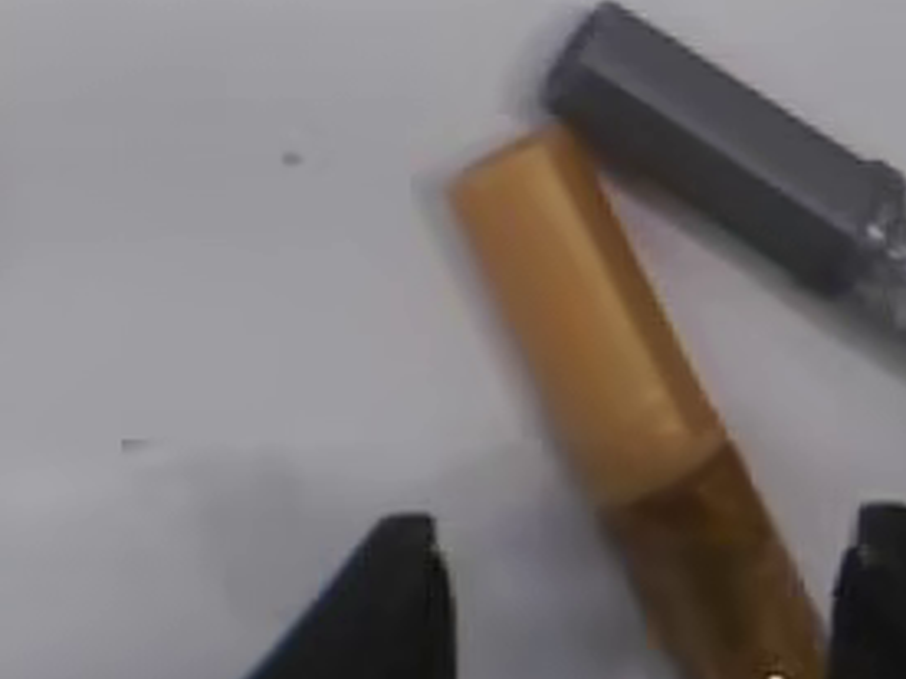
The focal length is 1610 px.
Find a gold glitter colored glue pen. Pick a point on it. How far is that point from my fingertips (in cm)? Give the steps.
Where the fingertips would meet: at (637, 557), depth: about 12.1 cm
Gold glitter colored glue pen: at (717, 578), depth: about 14.4 cm
Forward = object depth - fingertip depth = 14.4 - 12.1 = 2.3 cm
Right of the fingertips: about 0.7 cm
Down from the fingertips: about 0.7 cm
Total distance = sqrt(forward^2 + right^2 + down^2) = sqrt(2.3^2 + 0.7^2 + 0.7^2) = 2.5 cm
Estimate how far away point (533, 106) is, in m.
0.150
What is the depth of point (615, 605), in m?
0.154
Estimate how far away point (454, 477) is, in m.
0.150
